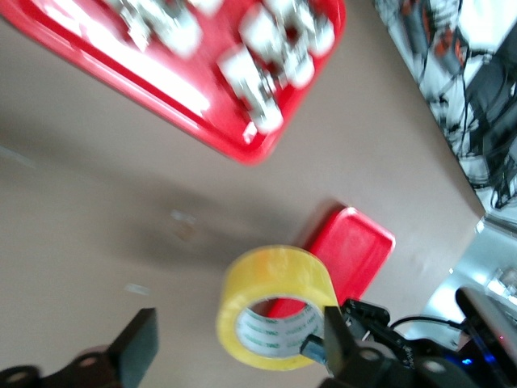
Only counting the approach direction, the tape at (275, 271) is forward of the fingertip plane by 5 in.
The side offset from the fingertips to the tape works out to 1 in to the right.
